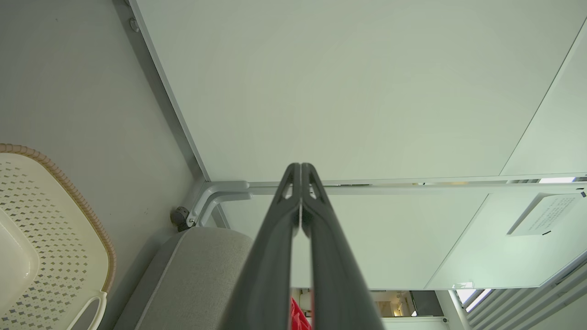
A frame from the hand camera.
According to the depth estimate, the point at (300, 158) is 816 mm from the camera.
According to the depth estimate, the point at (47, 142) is 409 mm from the camera.
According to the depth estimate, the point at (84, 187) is 482 mm from the camera.
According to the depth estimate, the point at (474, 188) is 858 mm from the camera.
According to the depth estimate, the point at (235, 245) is 646 mm from the camera.
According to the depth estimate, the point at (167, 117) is 775 mm from the camera.
